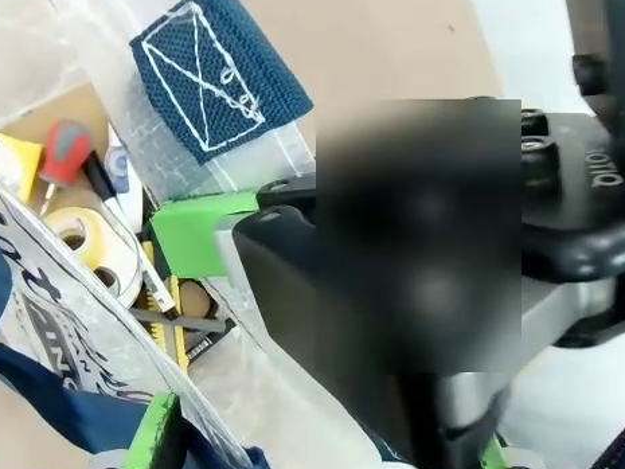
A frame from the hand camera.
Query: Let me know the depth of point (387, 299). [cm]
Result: 6.8
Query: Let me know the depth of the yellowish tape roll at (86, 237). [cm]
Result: 34.0
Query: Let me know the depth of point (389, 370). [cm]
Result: 6.8
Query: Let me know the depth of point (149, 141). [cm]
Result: 12.4
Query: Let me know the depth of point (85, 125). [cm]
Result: 33.8
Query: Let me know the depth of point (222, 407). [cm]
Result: 40.0
